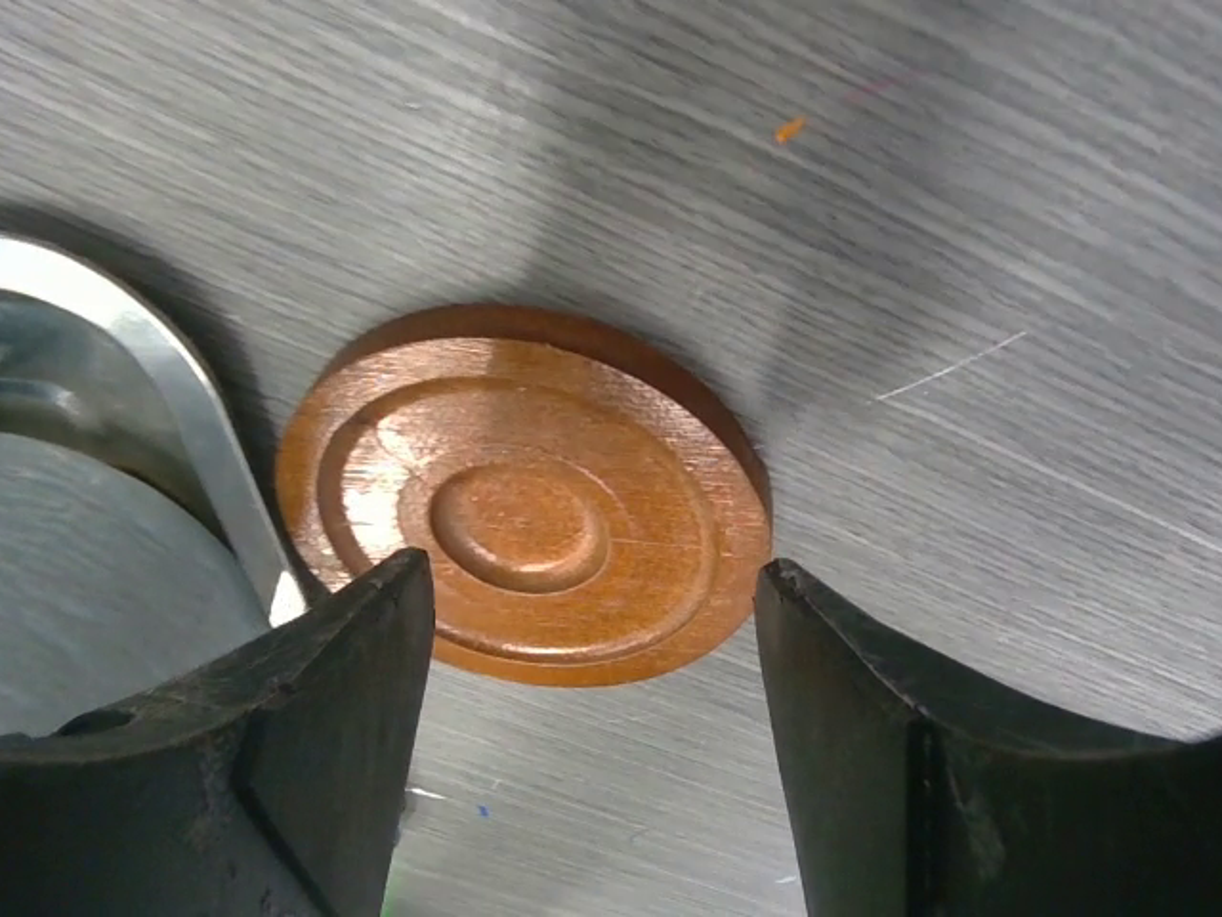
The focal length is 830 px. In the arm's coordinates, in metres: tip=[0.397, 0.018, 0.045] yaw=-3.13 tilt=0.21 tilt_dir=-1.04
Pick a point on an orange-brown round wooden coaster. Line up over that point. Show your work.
Orange-brown round wooden coaster: pixel (503, 440)
Going straight down, the gripper lands at: (606, 479)
Offset right in the picture ≈ -0.021 m
Offset up in the picture ≈ 0.008 m
Picture right, in the arm's axes = (cos(yaw), sin(yaw)) = (cos(-3.13), sin(-3.13)) = (-1.000, -0.012)
Picture up, in the arm's axes = (-sin(yaw), cos(yaw)) = (0.012, -1.000)
Move = offset right × picture right + offset up × picture up = -0.021 × (-1.000, -0.012) + 0.008 × (0.012, -1.000) = (0.021, -0.008) m
Goal = tip + move = (0.397, 0.018) + (0.021, -0.008) = (0.418, 0.010) m
Length of the move = √(0.021² + (-0.008)²) = 0.022 m
Lined up before moving (within 0.02 m)? 0.022 ≥ 0.02, so no
